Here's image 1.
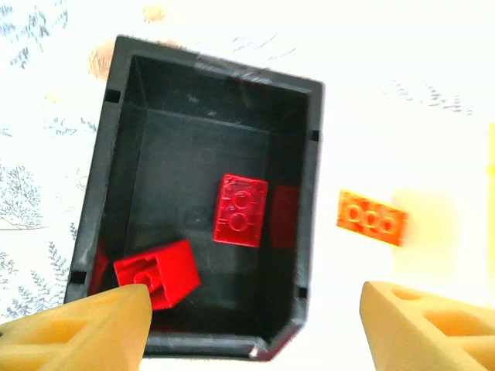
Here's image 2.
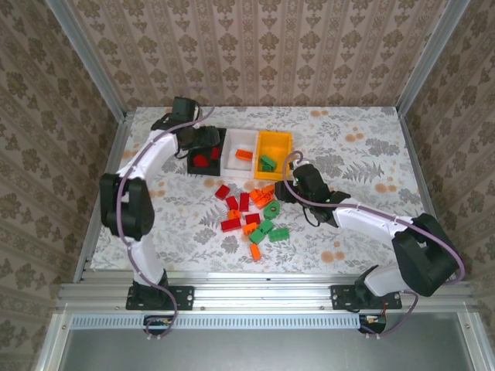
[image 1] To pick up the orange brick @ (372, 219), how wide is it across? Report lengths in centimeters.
Approx. 3.0 cm.

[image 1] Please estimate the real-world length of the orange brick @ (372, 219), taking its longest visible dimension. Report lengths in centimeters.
Approx. 6.1 cm.

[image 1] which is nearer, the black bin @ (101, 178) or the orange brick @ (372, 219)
The black bin.

